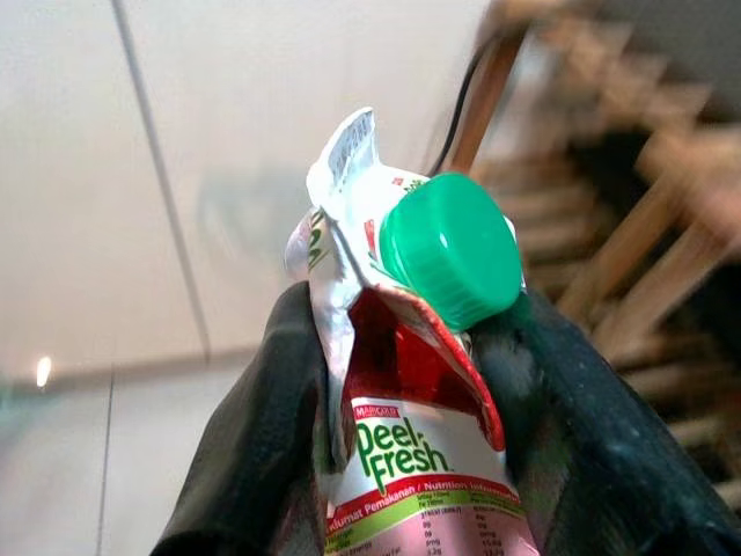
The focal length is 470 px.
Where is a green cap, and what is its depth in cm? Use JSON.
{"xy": [448, 246], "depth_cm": 7.0}
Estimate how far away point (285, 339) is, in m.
0.071
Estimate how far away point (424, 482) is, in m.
0.082
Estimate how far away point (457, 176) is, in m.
0.080
